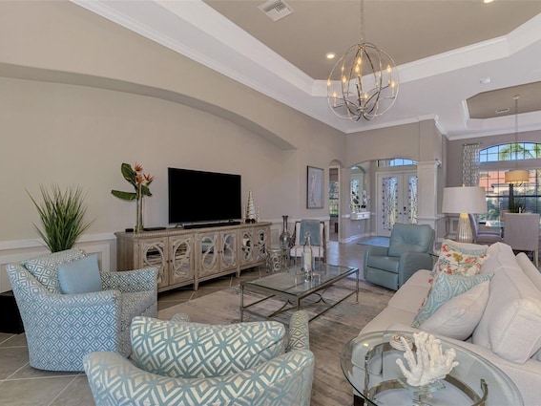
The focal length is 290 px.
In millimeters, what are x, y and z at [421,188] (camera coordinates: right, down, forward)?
(3611, -341, 6685)

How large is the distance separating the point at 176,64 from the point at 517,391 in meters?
4.34

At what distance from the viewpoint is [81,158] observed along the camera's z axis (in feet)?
11.6

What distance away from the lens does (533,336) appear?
1225 millimetres

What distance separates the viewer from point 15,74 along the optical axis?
294 centimetres

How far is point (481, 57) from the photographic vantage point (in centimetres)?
399

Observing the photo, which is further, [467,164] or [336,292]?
[467,164]

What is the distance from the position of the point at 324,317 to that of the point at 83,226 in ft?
10.0

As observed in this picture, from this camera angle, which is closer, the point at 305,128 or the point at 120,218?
the point at 120,218

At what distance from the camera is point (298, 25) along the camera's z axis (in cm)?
368

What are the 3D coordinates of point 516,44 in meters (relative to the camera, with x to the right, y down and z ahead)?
(3.28, -2.11, 3.68)

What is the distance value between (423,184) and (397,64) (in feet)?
10.2

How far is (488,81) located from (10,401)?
6.65 metres

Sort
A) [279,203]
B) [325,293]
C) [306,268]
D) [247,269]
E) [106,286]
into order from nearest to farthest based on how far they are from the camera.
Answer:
1. [106,286]
2. [306,268]
3. [325,293]
4. [247,269]
5. [279,203]

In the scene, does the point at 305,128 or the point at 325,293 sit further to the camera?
the point at 305,128

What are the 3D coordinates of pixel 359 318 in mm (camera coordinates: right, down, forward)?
(952, 1233, 3013)

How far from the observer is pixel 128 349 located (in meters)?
2.31

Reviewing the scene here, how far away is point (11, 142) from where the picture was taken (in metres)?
3.07

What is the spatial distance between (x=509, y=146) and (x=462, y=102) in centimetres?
371

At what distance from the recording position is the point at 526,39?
3560 mm

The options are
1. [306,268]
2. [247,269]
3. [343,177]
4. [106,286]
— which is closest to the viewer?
[106,286]

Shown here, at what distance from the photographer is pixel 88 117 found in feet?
11.7

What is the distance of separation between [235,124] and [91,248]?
10.2 ft
